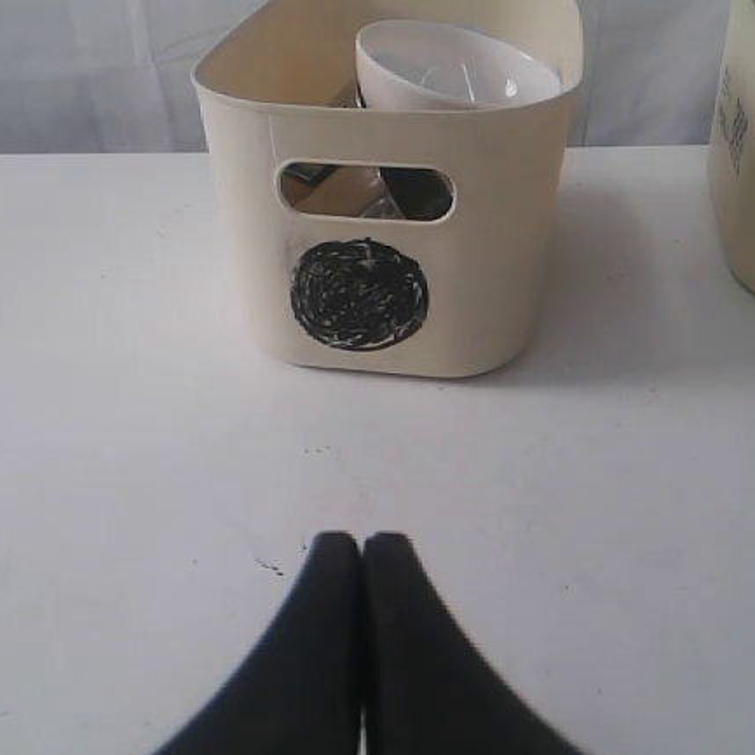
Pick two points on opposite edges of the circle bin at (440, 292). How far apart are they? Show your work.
True size: about 15.5 cm
Edge pixels: (215, 181), (557, 181)
Size in pixels = 557 - 215 = 342 px
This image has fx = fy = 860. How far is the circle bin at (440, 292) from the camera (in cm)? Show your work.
Distance from the camera = focal length * true size / size in pixels = 860 * 15.5 / 342 = 39.0 cm
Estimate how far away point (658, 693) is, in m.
0.287
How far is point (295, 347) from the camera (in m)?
0.437
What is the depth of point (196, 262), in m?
0.554
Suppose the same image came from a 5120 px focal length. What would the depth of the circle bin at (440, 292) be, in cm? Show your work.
Distance from the camera = focal length * true size / size in pixels = 5120 * 15.5 / 342 = 232.0 cm
